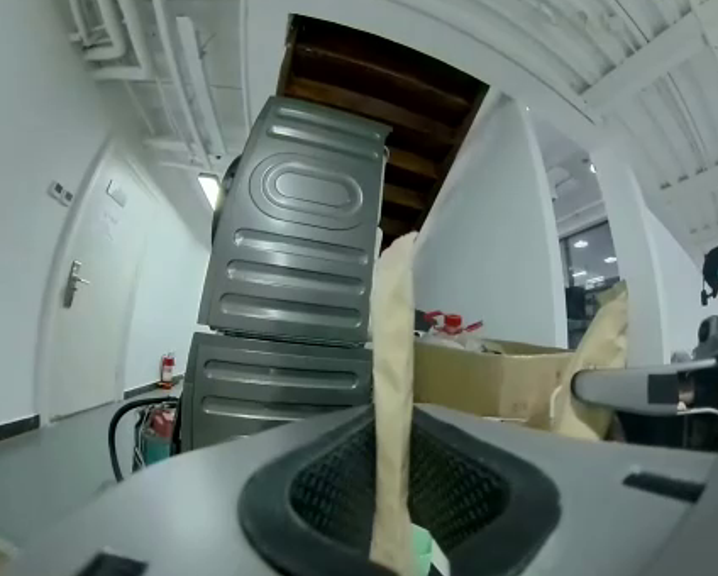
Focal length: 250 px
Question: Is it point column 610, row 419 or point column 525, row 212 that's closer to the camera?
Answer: Point column 610, row 419.

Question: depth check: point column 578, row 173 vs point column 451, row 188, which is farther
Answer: Point column 578, row 173.

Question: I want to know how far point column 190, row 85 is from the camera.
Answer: 1.27 meters.

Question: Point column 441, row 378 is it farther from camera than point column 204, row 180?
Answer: Nope.

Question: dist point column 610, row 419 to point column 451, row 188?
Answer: 2.07 meters.

